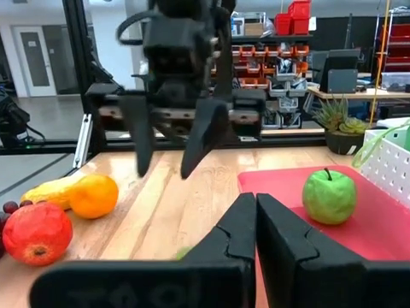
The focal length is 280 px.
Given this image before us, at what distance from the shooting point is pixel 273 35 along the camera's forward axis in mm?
2026

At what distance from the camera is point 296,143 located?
0.75 metres

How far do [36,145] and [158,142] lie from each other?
37.3cm

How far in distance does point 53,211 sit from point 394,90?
8.131 ft

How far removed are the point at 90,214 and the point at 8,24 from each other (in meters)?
5.39

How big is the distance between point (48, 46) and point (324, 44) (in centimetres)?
428.9

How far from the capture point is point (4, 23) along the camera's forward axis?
449.8 cm

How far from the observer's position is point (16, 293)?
332mm

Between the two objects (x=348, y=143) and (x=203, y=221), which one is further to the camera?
(x=348, y=143)

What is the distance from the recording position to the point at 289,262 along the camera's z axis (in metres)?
0.06

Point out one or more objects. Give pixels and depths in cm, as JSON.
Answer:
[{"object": "shelves", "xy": [273, 38], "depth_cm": 201.2}]

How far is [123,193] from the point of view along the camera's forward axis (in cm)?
55.3

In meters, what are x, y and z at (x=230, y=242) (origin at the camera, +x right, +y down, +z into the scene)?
(0.006, 0.021, 0.064)

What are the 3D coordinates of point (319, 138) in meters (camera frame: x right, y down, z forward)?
(0.322, -0.045, 0.748)

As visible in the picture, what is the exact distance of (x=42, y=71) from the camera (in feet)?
15.70

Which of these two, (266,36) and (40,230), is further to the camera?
(266,36)

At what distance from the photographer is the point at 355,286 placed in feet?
0.12

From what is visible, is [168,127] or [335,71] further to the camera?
[335,71]
